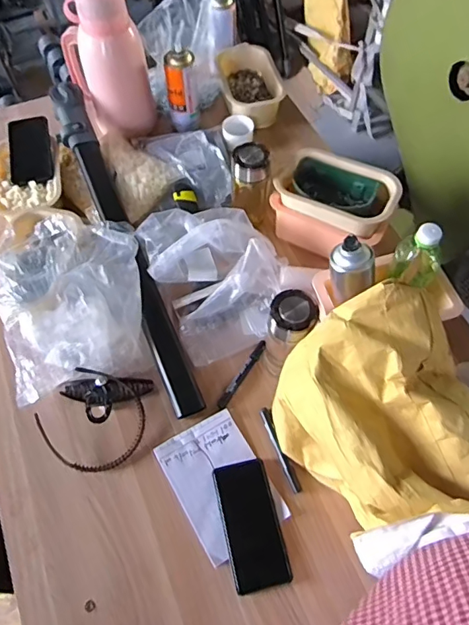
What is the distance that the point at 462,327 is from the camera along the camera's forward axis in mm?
823

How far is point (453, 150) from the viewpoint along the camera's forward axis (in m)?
0.957

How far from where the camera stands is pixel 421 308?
22.59 inches

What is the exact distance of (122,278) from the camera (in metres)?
0.775

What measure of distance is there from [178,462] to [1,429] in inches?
11.01

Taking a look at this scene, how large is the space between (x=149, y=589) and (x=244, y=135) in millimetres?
870

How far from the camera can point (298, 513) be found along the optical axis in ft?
2.225

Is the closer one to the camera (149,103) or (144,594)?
(144,594)

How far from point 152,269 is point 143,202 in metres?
0.181

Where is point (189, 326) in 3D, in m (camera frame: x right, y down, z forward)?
(-0.073, 0.022, 0.786)

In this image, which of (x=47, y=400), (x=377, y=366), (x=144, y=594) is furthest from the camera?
(x=47, y=400)

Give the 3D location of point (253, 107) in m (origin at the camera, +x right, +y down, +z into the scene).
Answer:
(0.042, -0.440, 1.026)

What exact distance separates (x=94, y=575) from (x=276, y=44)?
2.390 meters

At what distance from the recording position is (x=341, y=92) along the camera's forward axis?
7.428 ft

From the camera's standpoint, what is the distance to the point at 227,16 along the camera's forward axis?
1.071 meters

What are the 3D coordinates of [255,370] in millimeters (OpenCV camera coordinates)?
(35, 96, 782)

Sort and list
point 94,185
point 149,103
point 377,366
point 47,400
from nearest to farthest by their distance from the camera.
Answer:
point 377,366, point 47,400, point 94,185, point 149,103

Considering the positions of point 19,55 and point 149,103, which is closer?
point 149,103

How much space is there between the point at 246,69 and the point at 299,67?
1.446 metres

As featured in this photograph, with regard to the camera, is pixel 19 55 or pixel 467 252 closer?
pixel 467 252

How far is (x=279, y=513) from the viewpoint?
0.677 m

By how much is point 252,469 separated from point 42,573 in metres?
0.314

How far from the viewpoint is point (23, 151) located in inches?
36.28
